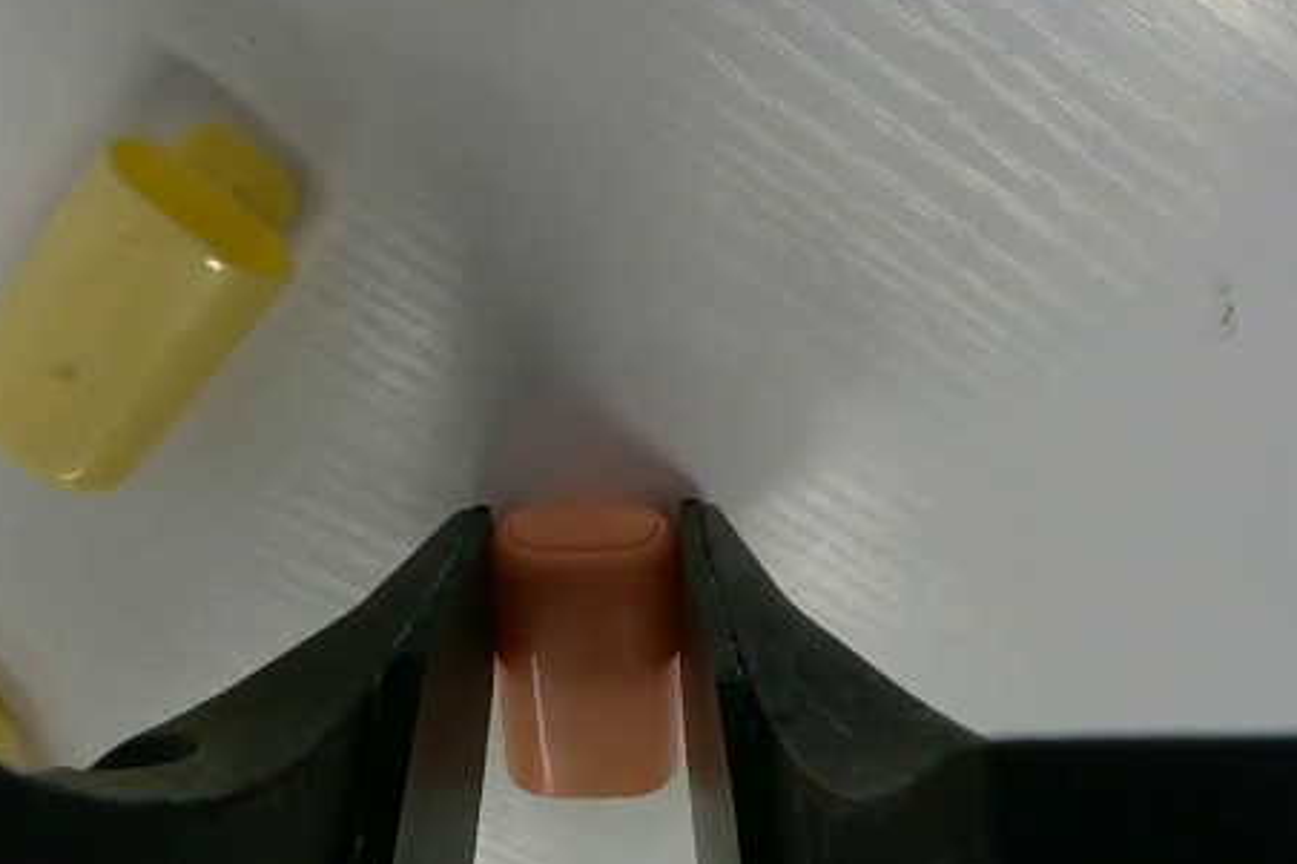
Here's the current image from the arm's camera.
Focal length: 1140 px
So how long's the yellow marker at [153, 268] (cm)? about 4.7 cm
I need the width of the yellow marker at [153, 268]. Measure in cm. about 2.3 cm
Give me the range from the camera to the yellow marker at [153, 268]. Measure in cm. about 12.3 cm
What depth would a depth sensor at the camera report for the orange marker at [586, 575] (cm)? about 13.3 cm
